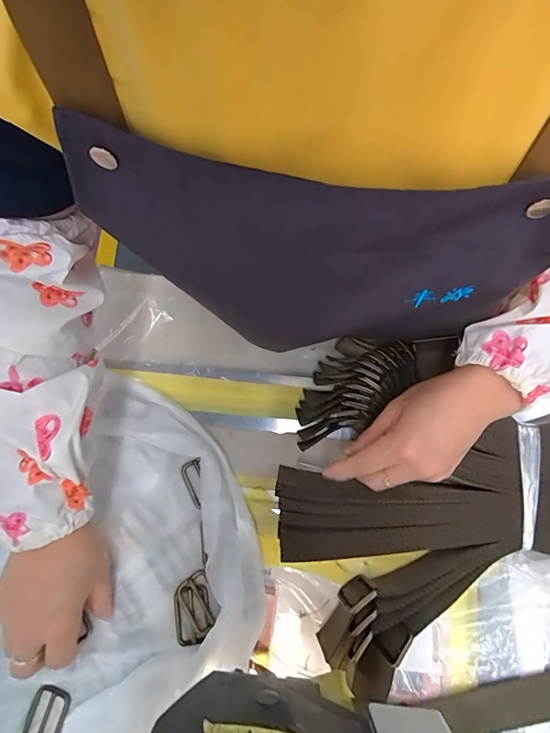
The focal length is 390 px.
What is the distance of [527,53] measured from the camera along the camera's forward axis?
0.451 ft

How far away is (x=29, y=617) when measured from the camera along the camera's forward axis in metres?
0.277

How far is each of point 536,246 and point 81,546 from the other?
356mm

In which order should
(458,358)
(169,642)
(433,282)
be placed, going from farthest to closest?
(169,642), (458,358), (433,282)

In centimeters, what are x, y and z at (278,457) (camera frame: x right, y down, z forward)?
(0.5, 8.7, 37.5)

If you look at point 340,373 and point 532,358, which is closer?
point 532,358

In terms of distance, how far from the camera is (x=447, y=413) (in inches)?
10.70

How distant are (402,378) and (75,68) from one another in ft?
1.006

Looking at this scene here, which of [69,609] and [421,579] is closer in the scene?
[69,609]

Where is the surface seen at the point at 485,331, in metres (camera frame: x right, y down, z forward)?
(0.152, -0.025, 0.276)

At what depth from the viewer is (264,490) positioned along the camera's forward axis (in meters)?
0.365

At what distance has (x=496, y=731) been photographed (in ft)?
1.083

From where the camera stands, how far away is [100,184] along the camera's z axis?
190 millimetres

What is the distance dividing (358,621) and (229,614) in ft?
0.334

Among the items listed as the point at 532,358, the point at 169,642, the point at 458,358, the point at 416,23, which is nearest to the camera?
the point at 416,23

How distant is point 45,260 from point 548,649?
0.498 m

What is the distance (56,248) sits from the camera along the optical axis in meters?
0.241

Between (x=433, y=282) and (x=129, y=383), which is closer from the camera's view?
(x=433, y=282)

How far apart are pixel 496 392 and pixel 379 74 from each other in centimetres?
21.9

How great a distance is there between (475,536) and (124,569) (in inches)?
11.92

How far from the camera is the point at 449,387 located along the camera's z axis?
0.918ft

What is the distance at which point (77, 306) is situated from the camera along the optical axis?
0.935 feet

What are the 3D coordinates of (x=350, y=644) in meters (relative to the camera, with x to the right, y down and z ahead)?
(0.060, 0.217, 0.308)
